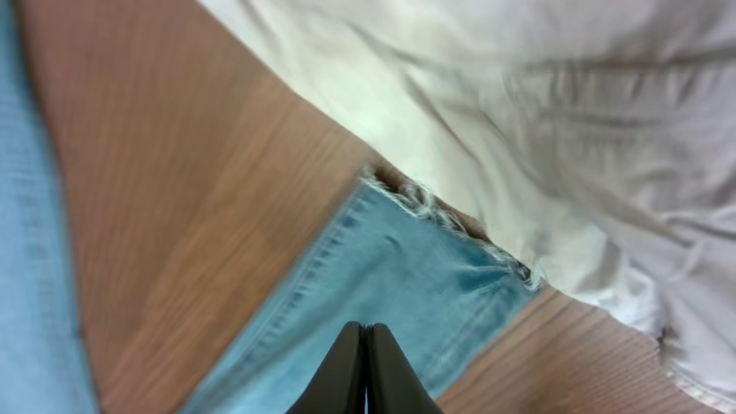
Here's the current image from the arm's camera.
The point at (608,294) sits 18.9 centimetres from the camera.
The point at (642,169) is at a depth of 15.9 centimetres.
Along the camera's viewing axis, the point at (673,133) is 14.4 centimetres out.
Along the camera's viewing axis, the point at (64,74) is 24.8 centimetres out.
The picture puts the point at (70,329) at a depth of 37.0 centimetres.
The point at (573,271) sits 19.2 centimetres from the camera.
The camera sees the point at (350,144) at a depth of 21.9 centimetres.
